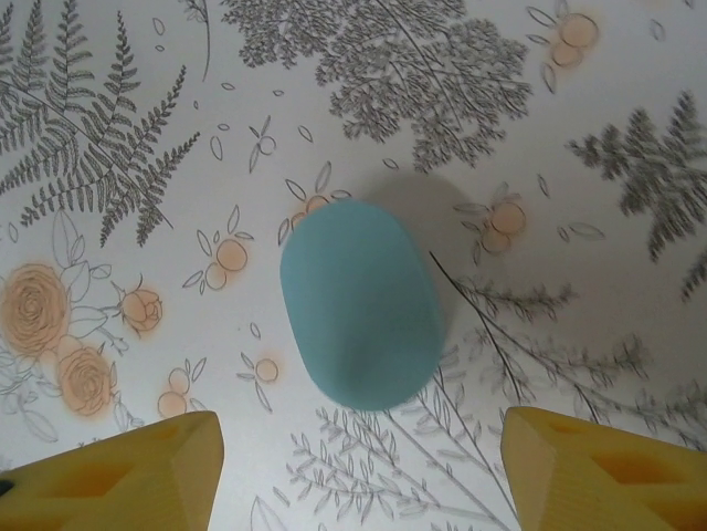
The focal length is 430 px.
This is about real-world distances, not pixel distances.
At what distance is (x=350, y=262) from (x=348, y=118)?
0.057 m

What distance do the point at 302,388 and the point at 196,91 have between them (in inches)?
4.69

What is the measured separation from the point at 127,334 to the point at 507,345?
0.463 ft

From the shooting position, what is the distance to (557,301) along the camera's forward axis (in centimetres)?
12.6

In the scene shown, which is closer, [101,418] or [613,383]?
[613,383]

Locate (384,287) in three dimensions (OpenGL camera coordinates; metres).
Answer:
(0.008, -0.006, -0.115)

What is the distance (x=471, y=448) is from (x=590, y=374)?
0.041 m

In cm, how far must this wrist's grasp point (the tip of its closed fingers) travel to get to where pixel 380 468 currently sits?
5.4

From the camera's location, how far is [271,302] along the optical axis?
0.499ft

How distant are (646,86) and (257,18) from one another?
13.3cm

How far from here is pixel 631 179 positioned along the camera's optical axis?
12.3 centimetres

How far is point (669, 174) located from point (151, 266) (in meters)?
0.176

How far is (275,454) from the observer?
0.487 feet

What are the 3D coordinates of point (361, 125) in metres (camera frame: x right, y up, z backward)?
(0.002, 0.047, -0.146)

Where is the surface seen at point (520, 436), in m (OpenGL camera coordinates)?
(0.032, -0.034, -0.084)

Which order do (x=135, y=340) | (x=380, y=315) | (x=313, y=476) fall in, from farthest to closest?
(x=135, y=340) > (x=313, y=476) > (x=380, y=315)

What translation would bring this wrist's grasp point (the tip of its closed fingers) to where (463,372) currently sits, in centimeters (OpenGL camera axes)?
(3.2, 0.3, -3.9)

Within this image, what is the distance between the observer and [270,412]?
5.90 inches

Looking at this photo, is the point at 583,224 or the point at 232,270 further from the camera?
the point at 232,270

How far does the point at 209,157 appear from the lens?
162 millimetres

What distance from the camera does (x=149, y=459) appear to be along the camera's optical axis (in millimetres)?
70

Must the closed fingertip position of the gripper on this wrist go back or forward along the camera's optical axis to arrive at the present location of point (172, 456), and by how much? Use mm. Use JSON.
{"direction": "back", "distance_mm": 22}

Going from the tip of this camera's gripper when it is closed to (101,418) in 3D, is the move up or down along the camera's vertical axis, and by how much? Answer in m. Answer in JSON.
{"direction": "down", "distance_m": 0.025}

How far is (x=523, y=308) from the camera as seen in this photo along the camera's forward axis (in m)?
0.129

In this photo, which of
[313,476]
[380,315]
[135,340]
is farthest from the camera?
[135,340]

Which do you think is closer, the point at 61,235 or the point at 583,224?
the point at 583,224

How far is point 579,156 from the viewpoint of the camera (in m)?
0.127
